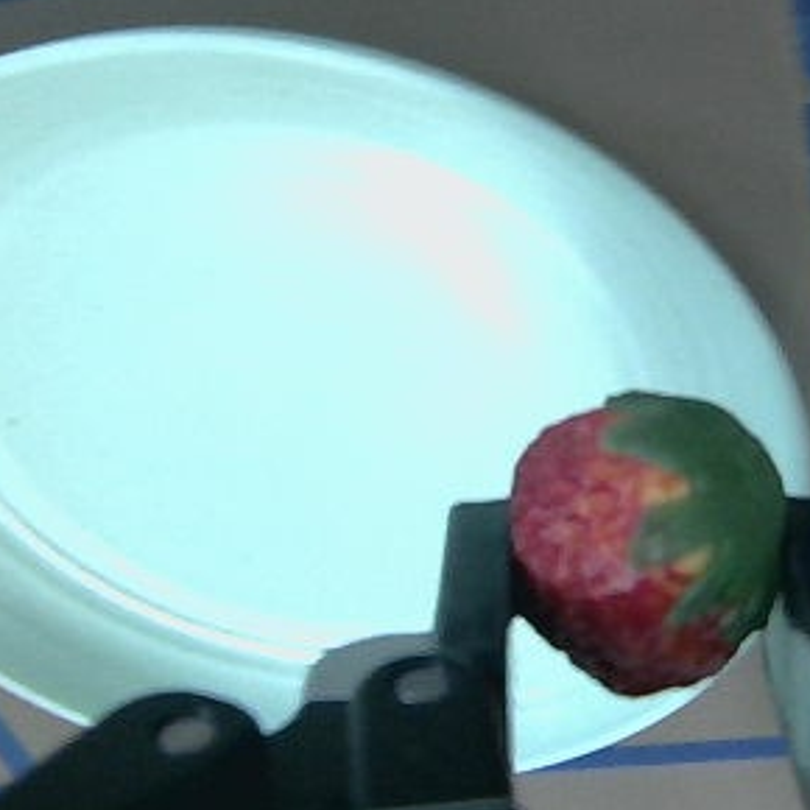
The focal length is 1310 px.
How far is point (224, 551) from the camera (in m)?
0.288
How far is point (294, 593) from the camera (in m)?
0.295
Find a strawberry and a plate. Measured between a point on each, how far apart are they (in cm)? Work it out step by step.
Strawberry: at (649, 501), depth ≈ 12.9 cm
Plate: at (152, 328), depth ≈ 25.1 cm
Difference across the image ≈ 8.7 cm
Depth difference = 25.1 − 12.9 = 12.2 cm
Distance = √(difference across the image² + depth difference²) = √(8.7² + 12.2²) = 15.0 cm
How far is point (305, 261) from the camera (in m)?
0.239
